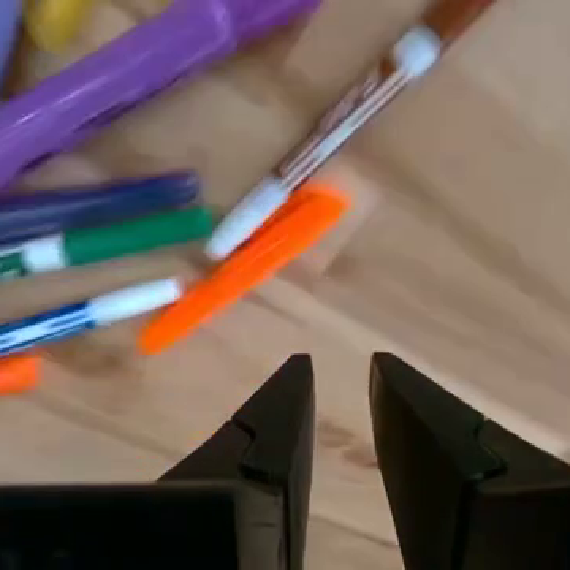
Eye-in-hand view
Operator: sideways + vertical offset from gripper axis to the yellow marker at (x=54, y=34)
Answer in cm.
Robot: 7.6 left, then 7.1 up
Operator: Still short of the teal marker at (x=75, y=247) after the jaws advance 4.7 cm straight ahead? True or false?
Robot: true
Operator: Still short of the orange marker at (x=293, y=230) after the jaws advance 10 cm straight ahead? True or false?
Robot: false
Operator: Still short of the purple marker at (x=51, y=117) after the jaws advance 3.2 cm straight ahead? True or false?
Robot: true
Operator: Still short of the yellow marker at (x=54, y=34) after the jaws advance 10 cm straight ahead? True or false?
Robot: false
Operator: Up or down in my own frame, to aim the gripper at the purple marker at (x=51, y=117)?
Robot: up
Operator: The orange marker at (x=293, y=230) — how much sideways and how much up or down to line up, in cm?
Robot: 1.1 left, then 1.4 up
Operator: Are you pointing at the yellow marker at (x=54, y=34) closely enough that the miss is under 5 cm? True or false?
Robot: false
